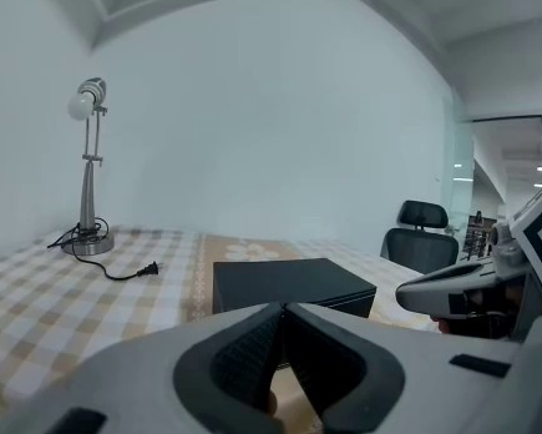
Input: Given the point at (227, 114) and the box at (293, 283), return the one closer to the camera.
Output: The box at (293, 283)
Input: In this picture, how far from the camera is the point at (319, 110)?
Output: Around 789 mm
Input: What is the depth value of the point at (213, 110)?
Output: Around 641 mm
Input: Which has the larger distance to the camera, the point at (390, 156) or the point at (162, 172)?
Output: The point at (390, 156)
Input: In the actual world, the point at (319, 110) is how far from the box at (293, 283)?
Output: Around 832 mm
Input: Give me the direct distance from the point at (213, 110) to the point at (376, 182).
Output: Around 927 mm
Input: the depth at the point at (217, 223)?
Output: Around 721 mm
